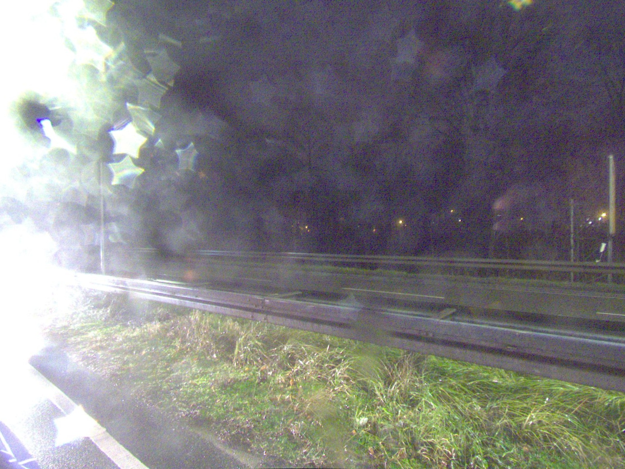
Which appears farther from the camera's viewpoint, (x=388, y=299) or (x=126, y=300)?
(x=388, y=299)

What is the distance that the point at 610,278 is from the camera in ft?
39.4

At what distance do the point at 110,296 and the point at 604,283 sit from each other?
12671 mm

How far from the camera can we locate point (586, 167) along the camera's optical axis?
1183 cm

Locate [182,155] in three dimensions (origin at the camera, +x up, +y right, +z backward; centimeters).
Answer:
(1242, -2099, -6246)

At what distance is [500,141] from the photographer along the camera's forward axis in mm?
18979

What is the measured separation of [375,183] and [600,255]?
76.5 ft

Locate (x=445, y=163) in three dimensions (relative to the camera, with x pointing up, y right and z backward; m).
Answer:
(4.65, 8.92, -26.34)

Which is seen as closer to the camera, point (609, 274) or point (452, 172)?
point (609, 274)

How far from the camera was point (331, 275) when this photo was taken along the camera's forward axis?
53.8 ft

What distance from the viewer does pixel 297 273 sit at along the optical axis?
17.7 metres

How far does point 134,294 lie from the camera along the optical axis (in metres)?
6.49

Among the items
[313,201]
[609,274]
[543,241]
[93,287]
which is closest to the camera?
[93,287]

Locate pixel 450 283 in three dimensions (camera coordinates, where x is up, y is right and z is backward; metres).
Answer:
(-1.59, 4.62, -13.14)

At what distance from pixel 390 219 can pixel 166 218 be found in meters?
19.5

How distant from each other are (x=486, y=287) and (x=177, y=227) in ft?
103

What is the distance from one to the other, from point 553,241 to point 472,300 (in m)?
8.47

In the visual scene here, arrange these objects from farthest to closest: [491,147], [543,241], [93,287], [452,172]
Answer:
[452,172] → [491,147] → [543,241] → [93,287]

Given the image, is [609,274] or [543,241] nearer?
[609,274]

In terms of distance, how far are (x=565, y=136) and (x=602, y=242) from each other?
1186cm

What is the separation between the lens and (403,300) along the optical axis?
29.3ft

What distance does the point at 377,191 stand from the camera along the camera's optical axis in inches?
1461

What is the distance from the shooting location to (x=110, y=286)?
717cm
